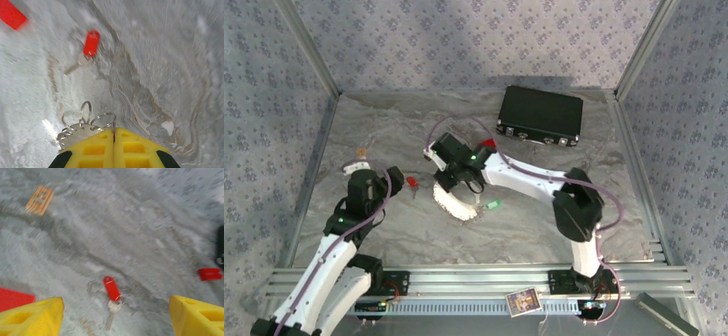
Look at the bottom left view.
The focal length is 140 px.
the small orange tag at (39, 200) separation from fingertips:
264 millimetres.
